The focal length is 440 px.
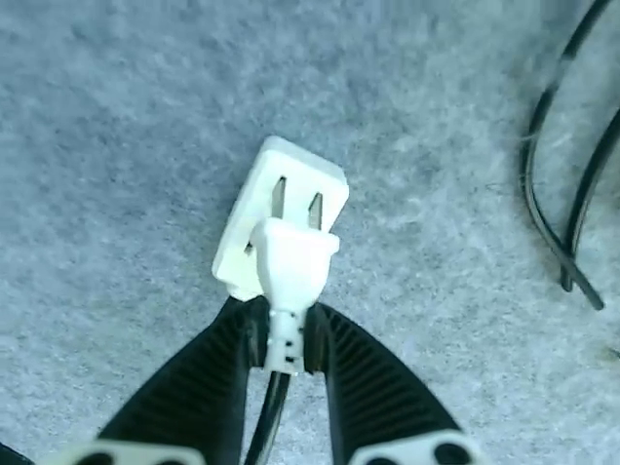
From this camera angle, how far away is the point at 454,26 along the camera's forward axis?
0.111 m

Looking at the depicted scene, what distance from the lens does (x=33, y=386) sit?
0.200 metres

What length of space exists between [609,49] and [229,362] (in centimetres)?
12.3

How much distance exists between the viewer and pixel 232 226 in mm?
138

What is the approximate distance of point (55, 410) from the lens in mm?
209

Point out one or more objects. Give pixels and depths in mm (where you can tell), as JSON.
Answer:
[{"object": "white plug", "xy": [290, 265]}, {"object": "white outlet socket", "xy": [296, 170], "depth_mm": 125}]

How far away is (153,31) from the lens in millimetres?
116

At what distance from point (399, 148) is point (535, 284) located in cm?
7.0

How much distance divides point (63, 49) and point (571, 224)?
0.157m

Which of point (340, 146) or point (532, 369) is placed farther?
point (532, 369)

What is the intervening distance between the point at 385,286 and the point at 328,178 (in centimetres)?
4.9

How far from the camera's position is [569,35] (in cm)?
11.0

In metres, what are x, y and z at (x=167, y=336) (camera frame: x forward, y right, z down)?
(0.175, -0.056, 0.041)

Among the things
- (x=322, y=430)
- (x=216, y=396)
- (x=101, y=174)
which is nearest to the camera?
(x=216, y=396)

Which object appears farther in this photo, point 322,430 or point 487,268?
point 322,430

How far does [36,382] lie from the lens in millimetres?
198

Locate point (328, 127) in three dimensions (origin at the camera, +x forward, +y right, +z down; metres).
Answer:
(0.126, 0.005, -0.030)

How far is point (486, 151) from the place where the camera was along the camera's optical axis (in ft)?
0.415
